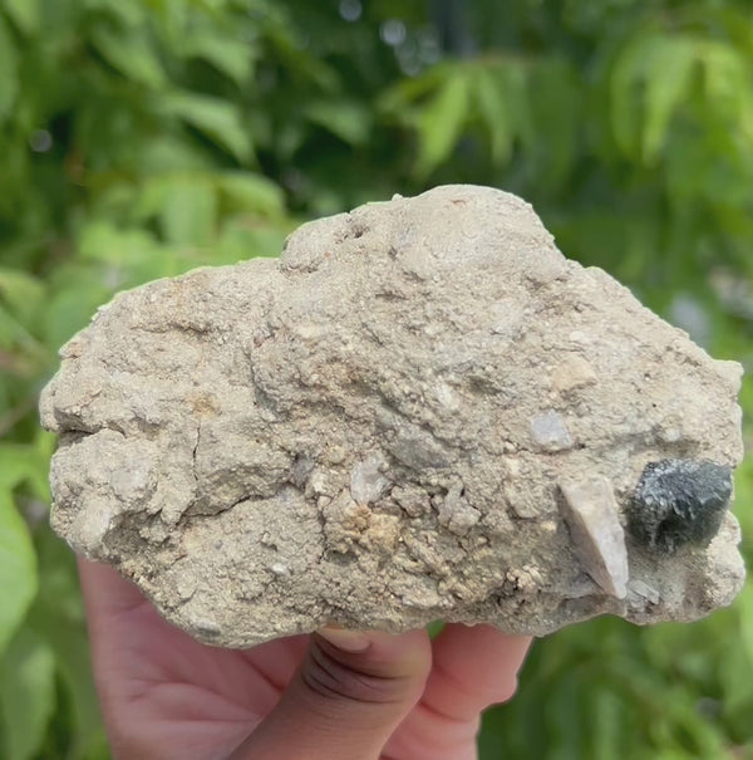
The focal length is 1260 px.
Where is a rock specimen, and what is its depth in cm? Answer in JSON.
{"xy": [398, 437], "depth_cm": 24.1}
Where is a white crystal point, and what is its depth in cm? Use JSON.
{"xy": [598, 533], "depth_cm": 22.9}
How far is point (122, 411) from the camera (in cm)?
25.2
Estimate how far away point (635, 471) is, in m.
0.238
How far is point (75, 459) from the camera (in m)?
0.251
